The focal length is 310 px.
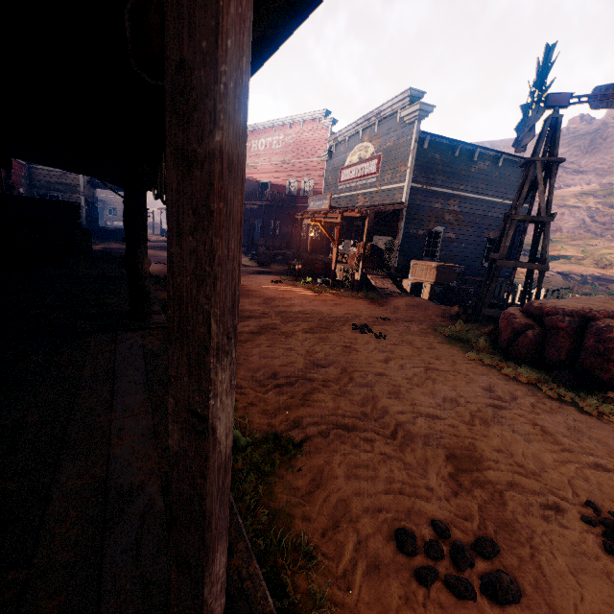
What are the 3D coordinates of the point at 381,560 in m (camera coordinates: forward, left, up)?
(2.50, -0.61, -2.07)

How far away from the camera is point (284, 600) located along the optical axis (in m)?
2.12

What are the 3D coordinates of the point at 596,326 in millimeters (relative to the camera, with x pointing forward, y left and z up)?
(5996, -5649, -384)

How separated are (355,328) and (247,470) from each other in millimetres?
5806

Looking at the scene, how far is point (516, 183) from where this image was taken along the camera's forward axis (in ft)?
52.1

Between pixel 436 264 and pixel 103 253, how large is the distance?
1338 centimetres

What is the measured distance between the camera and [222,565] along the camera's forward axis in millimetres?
1152

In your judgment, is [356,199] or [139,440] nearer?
[139,440]

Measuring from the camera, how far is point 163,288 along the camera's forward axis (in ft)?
37.0

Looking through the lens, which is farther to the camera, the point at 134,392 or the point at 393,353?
the point at 393,353

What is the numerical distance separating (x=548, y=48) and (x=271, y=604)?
1356 cm

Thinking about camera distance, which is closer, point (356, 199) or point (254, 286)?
point (254, 286)

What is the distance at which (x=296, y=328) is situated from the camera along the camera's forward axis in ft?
26.7

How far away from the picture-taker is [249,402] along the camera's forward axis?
14.9ft

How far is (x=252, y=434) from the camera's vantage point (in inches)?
150

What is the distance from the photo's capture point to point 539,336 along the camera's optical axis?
677 centimetres

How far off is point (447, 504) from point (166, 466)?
9.02ft

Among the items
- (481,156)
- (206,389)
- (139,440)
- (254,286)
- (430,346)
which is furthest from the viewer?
(481,156)

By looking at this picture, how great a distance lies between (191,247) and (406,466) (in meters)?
3.73

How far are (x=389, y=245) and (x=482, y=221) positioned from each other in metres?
5.19

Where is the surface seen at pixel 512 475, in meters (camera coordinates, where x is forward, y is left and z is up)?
(3.56, -2.39, -1.95)

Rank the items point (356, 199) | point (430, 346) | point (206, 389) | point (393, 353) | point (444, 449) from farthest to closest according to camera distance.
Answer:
point (356, 199) > point (430, 346) > point (393, 353) > point (444, 449) > point (206, 389)

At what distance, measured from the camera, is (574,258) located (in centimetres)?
3219
